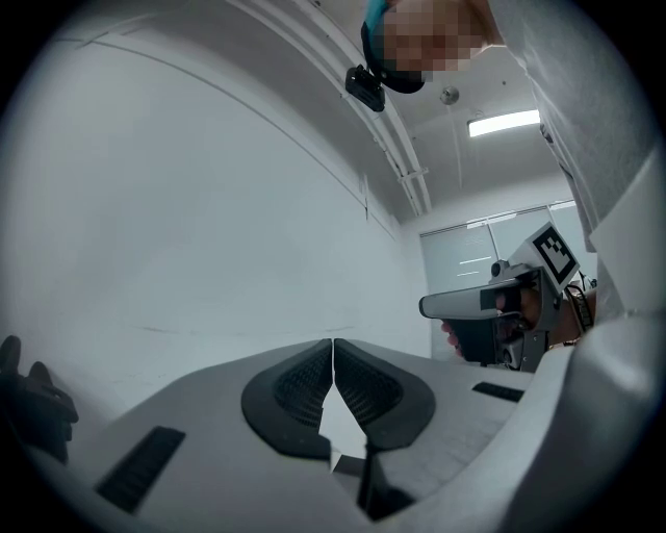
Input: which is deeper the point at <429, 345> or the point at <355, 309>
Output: point at <429, 345>
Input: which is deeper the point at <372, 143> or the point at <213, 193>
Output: point at <372, 143>
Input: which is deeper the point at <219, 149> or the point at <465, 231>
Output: point at <465, 231>
